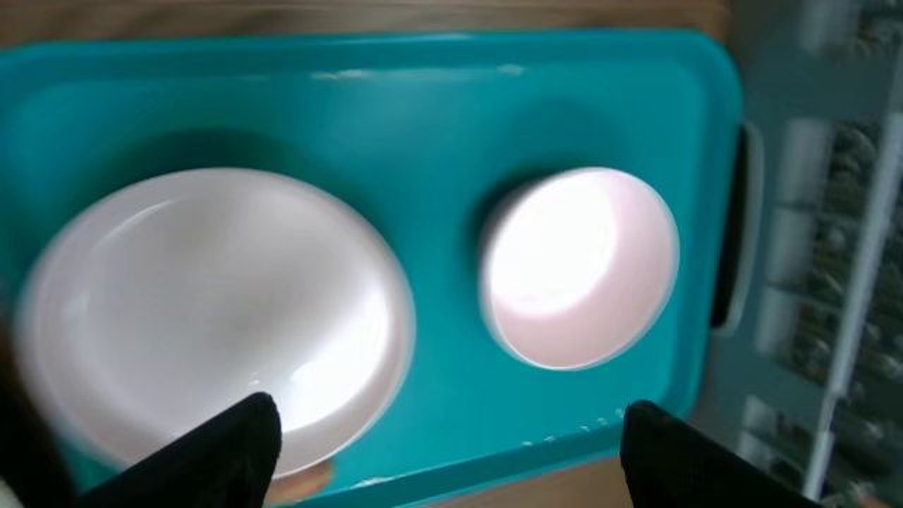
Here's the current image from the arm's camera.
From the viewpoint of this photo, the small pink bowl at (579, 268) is 12.1 in away.
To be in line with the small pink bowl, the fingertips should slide 3.3 in to the right.
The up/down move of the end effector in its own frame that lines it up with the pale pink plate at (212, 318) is 2.6 in down.
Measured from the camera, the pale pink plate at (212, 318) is 9.7 in away.
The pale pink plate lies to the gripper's left.
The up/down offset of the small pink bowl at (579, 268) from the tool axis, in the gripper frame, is 2.8 in down.
